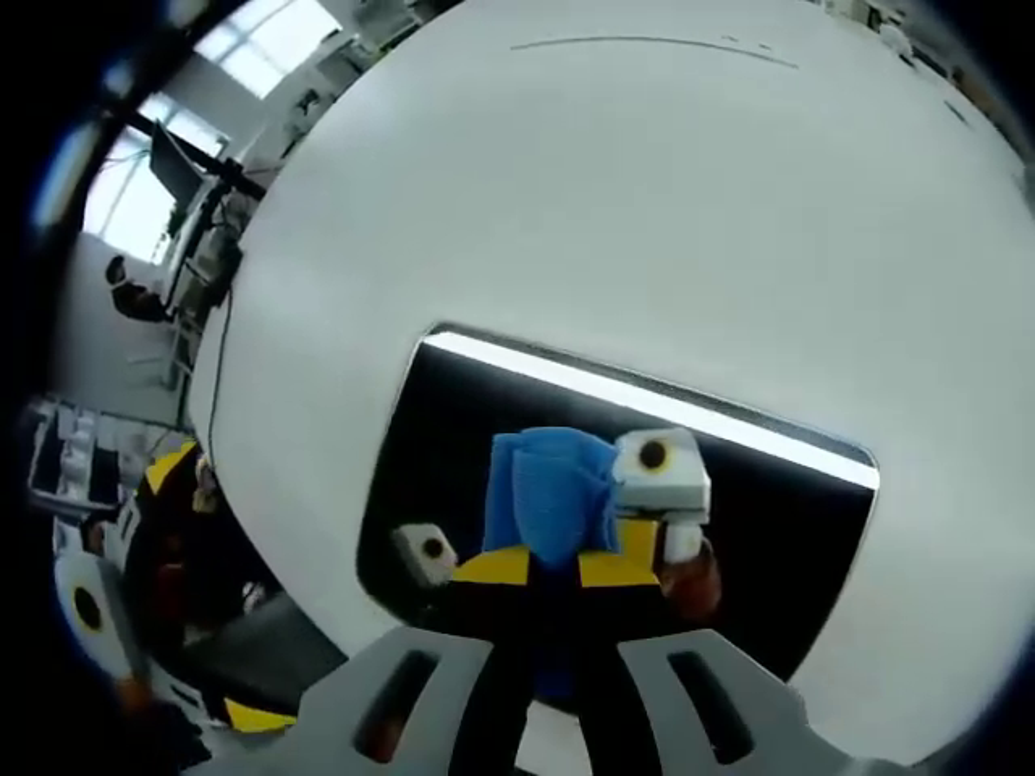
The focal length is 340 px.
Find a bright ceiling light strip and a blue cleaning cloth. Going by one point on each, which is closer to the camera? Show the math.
Bright ceiling light strip: at (587, 383), depth ≈ 13.6 cm
Blue cleaning cloth: at (552, 485), depth ≈ 10.4 cm
Compare the depths: 10.4 < 13.6
Answer: blue cleaning cloth
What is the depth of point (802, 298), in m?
0.12
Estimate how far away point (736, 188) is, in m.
0.13
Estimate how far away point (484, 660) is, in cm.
5.0
